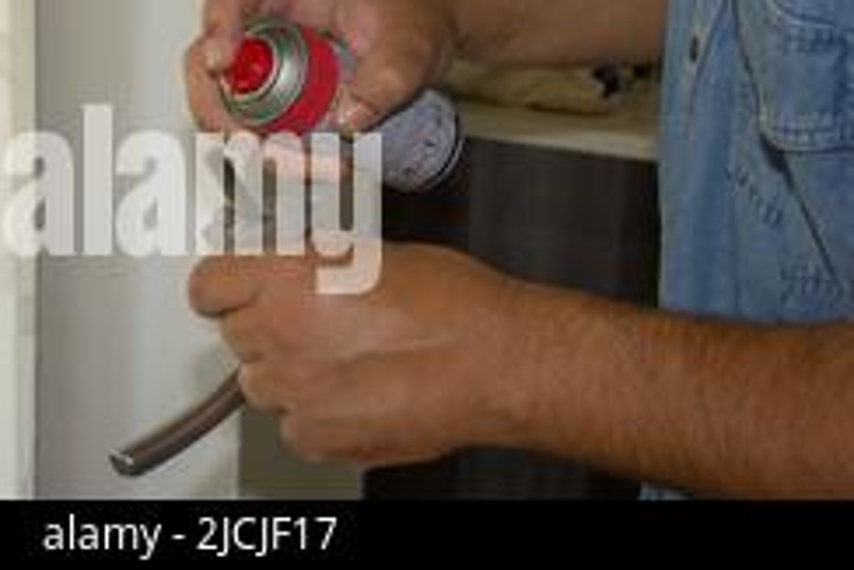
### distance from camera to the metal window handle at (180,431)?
4.0 feet

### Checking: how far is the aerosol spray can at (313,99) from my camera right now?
4.1 feet

